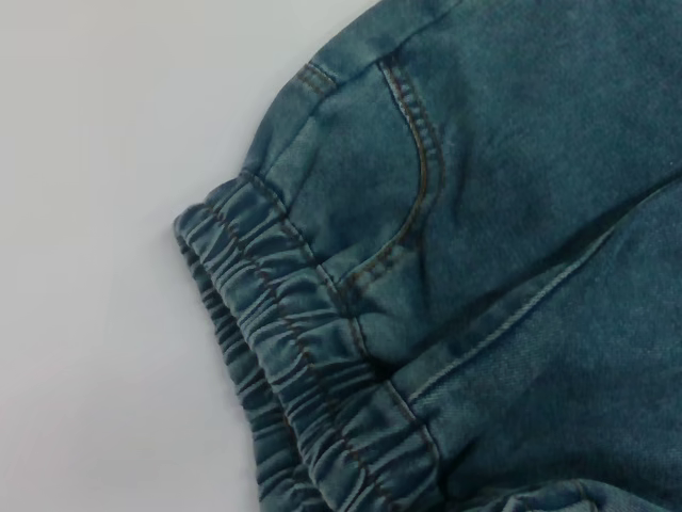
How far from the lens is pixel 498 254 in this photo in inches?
10.10

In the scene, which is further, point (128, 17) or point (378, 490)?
point (128, 17)

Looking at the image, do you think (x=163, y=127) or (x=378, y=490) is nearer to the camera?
(x=378, y=490)

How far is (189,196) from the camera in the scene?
27.9 cm

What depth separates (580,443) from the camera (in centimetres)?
22.9

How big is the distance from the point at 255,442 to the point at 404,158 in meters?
0.13

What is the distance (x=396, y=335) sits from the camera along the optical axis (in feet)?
0.81

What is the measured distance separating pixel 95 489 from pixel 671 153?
26.1 centimetres

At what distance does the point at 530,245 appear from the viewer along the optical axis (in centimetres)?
25.7

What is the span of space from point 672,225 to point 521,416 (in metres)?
0.09

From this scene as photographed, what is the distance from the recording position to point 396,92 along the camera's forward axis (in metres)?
0.28

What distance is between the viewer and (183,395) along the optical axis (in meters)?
0.25

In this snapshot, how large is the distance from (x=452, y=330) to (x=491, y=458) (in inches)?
1.86

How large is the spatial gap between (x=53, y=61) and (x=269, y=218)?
5.49 inches

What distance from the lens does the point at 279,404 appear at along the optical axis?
0.24 meters

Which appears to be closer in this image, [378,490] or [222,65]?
[378,490]

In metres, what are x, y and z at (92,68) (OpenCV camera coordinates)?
(-0.113, -0.089, 0.307)

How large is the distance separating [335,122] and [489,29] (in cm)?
7.9

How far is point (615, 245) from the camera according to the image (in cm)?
24.3

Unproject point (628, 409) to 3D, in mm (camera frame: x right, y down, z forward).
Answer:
(103, 53, 231)

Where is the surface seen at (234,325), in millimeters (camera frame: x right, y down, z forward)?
(-39, 27, 258)
